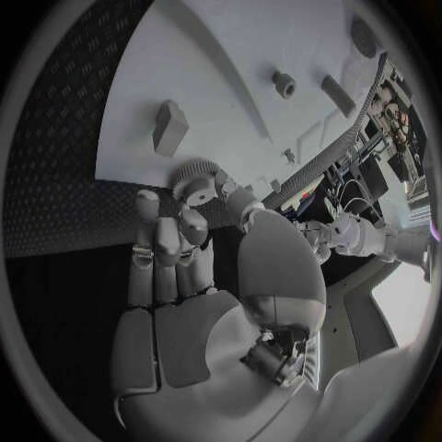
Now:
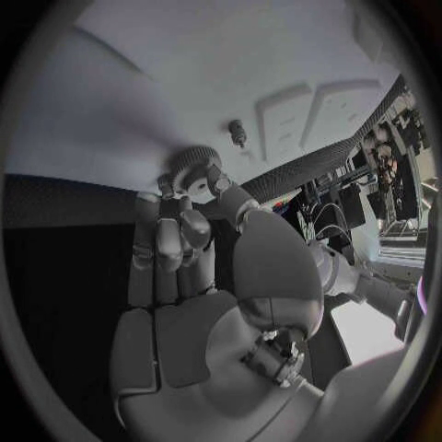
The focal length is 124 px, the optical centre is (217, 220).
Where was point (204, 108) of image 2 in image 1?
[278, 147]
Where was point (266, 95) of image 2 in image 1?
[302, 134]
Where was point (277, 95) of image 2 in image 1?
[307, 132]
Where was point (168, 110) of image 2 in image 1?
[265, 151]
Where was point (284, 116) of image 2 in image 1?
[310, 139]
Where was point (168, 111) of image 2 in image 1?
[264, 152]
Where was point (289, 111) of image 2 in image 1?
[312, 136]
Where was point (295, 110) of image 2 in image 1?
[315, 134]
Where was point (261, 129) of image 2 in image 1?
[299, 149]
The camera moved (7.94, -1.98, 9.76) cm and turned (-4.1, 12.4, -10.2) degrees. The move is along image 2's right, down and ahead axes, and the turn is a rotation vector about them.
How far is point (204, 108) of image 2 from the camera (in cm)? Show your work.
In image 1: (278, 147)
Lens distortion: too large to triangulate
Depth ≈ 7.6 cm
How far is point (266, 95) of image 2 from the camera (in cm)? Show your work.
In image 1: (302, 134)
Lens distortion: too large to triangulate
Depth ≈ 7.5 cm
